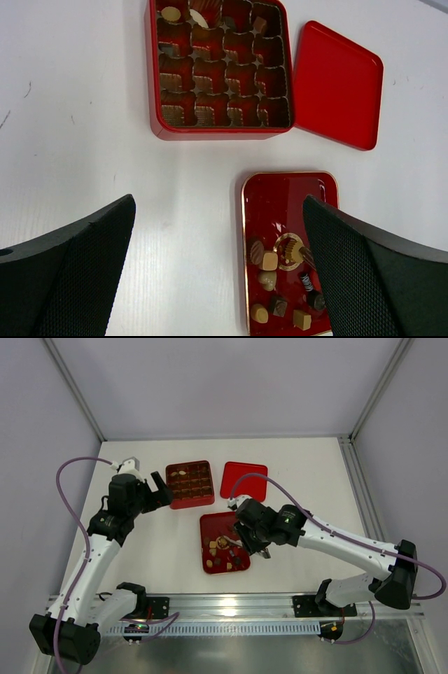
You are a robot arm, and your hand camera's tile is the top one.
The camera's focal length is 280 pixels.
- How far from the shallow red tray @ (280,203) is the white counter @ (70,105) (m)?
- ~0.304m
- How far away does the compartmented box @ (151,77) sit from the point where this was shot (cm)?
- About 31.8cm.
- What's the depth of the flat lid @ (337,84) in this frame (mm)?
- The depth is 471mm.
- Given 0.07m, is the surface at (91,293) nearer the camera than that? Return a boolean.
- False
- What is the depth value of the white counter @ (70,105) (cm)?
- The camera is 31.5cm from the white counter @ (70,105).
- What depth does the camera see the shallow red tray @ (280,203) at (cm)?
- The shallow red tray @ (280,203) sits about 40.8cm away.
